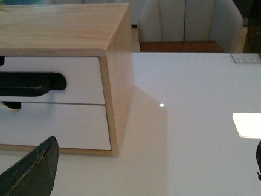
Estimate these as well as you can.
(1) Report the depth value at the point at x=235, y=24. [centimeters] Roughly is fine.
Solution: Somewhere near 110 cm.
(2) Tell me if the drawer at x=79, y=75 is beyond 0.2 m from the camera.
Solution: yes
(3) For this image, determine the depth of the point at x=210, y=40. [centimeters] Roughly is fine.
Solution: The point at x=210, y=40 sits about 122 cm away.
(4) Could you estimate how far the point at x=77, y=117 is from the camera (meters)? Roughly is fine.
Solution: That's 0.39 m.
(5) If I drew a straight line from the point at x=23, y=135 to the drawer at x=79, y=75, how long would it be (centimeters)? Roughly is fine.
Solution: Just about 18 cm.
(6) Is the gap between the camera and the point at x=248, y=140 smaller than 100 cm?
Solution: yes
